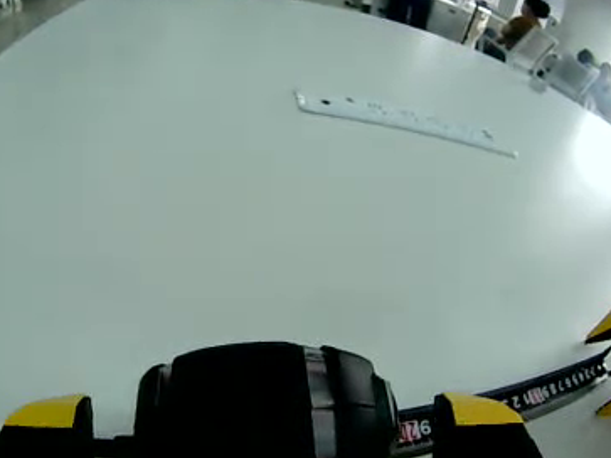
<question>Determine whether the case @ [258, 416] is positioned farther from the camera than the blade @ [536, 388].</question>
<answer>nope</answer>
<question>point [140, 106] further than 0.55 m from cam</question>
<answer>nope</answer>
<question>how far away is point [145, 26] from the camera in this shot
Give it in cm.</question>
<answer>approx. 46.2 cm</answer>
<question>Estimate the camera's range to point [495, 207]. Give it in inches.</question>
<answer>approx. 12.4 in</answer>
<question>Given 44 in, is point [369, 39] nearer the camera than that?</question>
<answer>yep</answer>
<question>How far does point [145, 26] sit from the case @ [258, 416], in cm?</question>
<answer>approx. 58.6 cm</answer>
